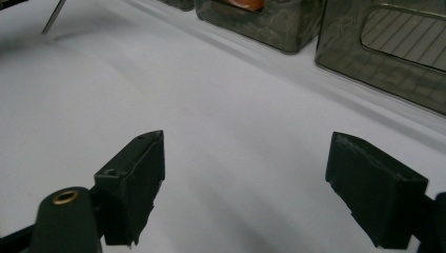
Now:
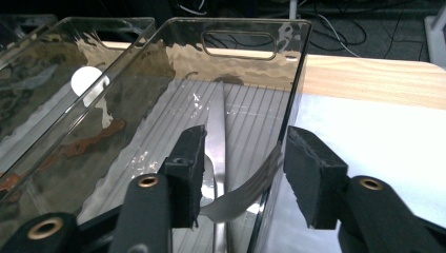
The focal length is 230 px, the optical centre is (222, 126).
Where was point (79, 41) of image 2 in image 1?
out of view
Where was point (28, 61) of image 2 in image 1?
out of view
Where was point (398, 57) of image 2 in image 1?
out of view
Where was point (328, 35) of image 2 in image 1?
out of view
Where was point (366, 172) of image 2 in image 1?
out of view
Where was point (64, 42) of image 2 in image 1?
out of view
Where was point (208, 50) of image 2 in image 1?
out of view
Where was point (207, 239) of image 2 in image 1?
out of view
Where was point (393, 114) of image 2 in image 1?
out of view
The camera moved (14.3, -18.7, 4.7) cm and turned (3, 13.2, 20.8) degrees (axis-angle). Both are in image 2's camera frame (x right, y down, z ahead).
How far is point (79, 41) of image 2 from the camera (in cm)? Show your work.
In image 1: out of view, so can't triangulate
Estimated depth ≈ 33.2 cm
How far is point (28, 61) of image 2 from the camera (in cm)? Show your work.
In image 1: out of view, so can't triangulate
Estimated depth ≈ 29.2 cm
